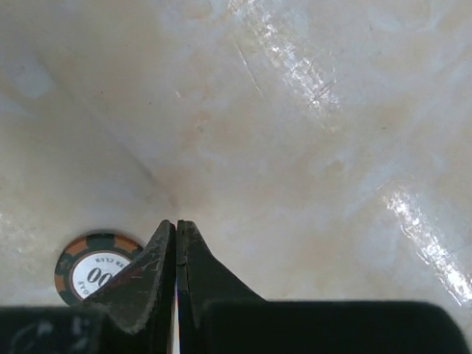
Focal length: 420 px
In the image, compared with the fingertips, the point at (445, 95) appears higher.
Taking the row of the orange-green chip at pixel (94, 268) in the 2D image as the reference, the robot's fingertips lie above it.
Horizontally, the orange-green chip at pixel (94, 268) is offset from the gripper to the left.
